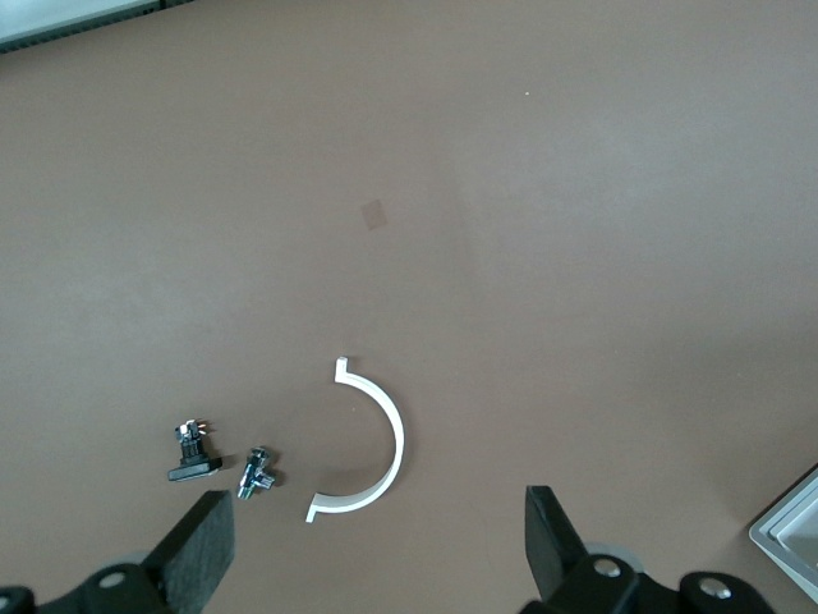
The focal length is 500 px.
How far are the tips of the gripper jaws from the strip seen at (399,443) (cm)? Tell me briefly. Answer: Roughly 41.2 cm.
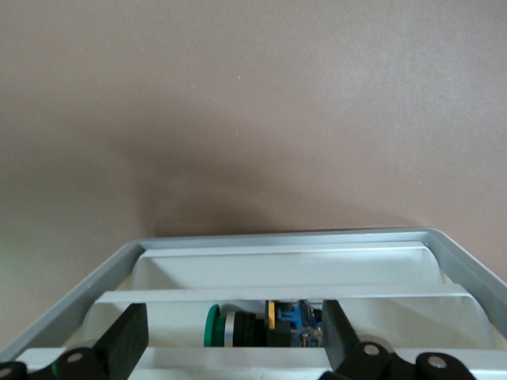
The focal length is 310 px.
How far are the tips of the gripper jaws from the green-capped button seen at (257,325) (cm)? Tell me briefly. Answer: Roughly 3.1 cm.
